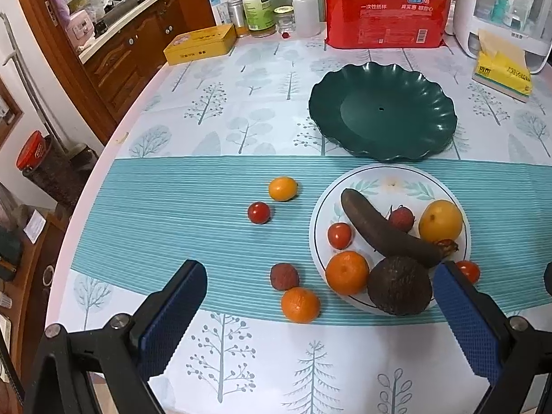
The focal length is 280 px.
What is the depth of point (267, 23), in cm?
62.1
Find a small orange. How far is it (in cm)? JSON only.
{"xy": [283, 189], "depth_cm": 33.9}
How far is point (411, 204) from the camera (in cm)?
34.3
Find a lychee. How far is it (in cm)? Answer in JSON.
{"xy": [284, 276], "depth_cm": 27.4}
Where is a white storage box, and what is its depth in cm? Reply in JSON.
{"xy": [506, 2], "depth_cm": 45.0}
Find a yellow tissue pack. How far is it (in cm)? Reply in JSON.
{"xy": [503, 69], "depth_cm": 43.8}
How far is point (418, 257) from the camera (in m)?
0.28
